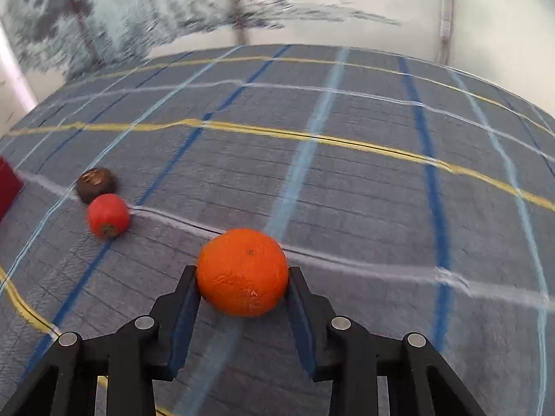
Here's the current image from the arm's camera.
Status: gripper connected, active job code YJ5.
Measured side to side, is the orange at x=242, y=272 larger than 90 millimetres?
no
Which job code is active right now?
Job code YJ5.
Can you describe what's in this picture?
A black two-fingered gripper is at an orange fruit on a grey checked cloth, with a small red fruit and a dark brown one lying nearby.
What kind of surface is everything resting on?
A dark grey cloth with a pattern of blue, white and yellow lines.
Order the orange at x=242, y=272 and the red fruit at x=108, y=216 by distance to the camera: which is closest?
the orange
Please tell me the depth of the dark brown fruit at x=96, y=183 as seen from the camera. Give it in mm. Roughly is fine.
190 millimetres
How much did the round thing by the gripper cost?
Can't tell from the photo.
